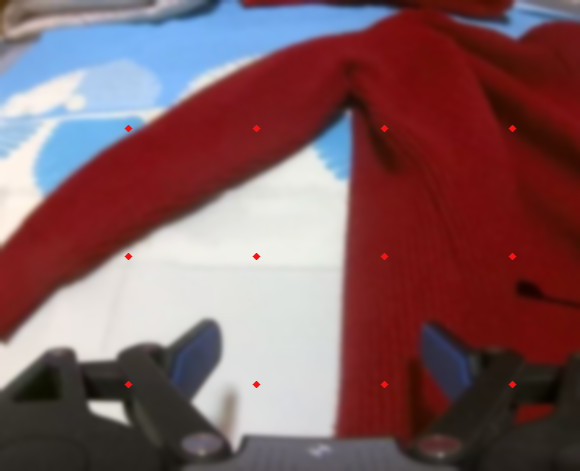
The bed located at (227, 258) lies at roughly 282 millimeters from the camera.
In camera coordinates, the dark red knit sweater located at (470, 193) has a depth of 259 millimeters.
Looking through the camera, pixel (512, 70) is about 419 millimeters away.
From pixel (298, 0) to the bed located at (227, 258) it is 637 millimeters.
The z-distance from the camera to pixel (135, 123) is 412 millimeters.
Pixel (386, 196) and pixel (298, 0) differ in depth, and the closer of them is pixel (386, 196).
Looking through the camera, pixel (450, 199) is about 260 millimeters away.
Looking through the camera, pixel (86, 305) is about 254 millimeters away.
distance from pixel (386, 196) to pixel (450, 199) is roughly 47 millimeters
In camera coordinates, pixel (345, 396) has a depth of 203 millimeters.
